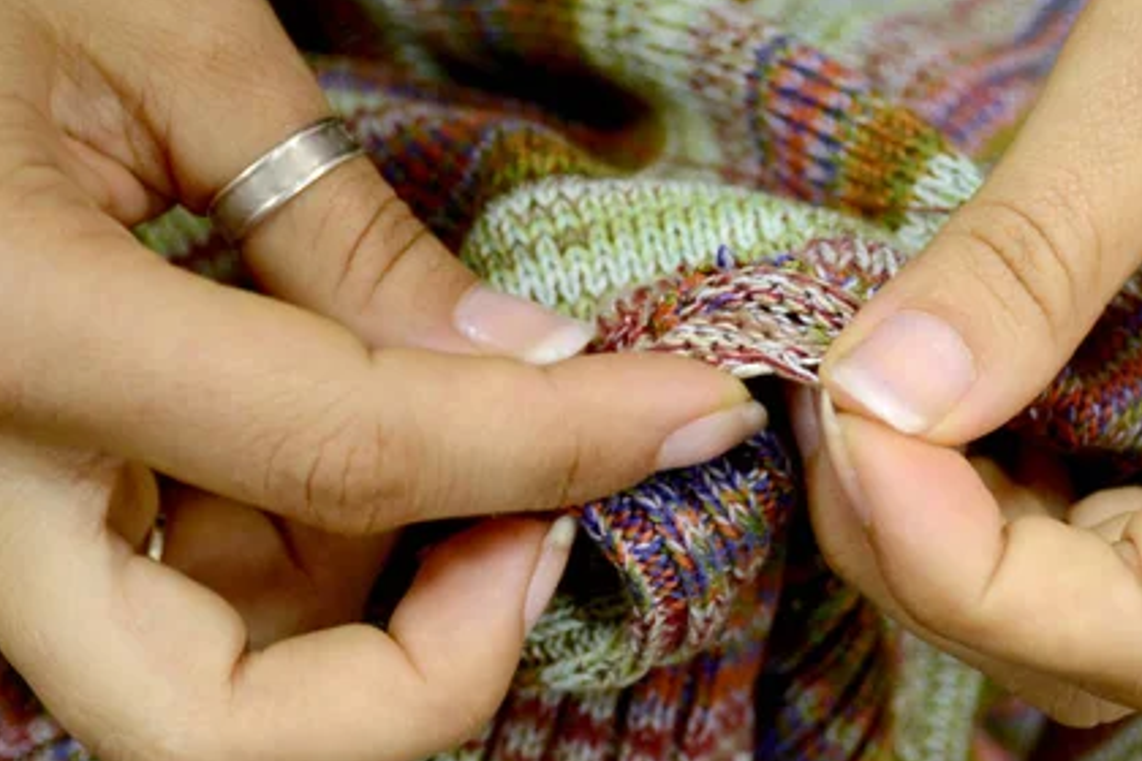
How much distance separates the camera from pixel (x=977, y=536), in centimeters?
24.3

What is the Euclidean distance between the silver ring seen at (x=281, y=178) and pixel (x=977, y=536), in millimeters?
91

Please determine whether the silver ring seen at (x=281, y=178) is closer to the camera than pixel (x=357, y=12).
yep

